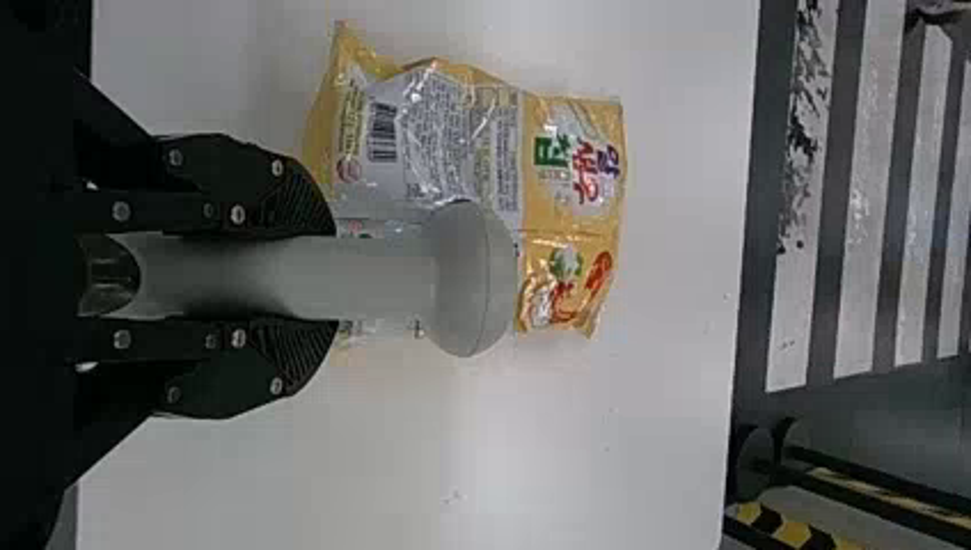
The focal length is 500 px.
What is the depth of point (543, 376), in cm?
40.9
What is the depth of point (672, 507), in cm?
52.8
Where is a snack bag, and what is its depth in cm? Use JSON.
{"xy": [429, 136], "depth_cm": 27.6}
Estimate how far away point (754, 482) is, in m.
2.103
